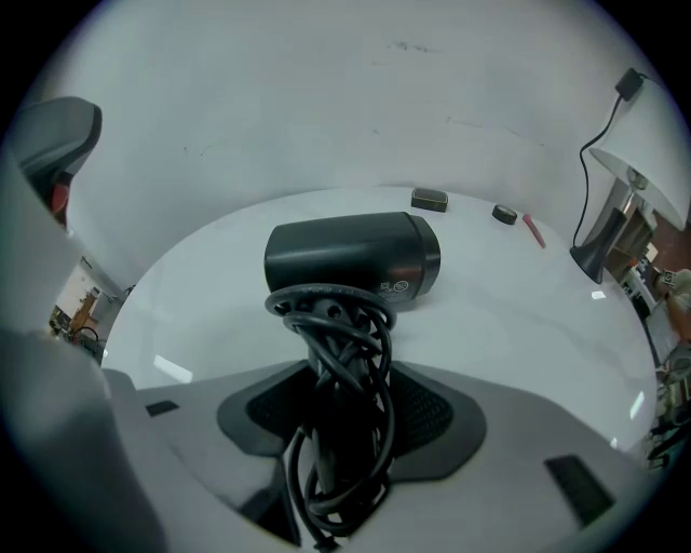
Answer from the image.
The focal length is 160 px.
[request] Please tell me the depth of the spot at (492, 237) as seen from the camera. A rough figure will do.
[reply] Estimated at 8 inches.
[request] Estimate the distance between the camera and the spot at (234, 234). A rough figure will do.
[reply] Approximately 11 inches.
[request] What's the length of the vector from the spot at (362, 175) to the spot at (492, 237)? A rough figure will do.
[reply] I get 12 inches.
[request] For my depth test, please say which of the spot at (292, 247) and the spot at (335, 175) is the farther object.
[reply] Looks like the spot at (335, 175).
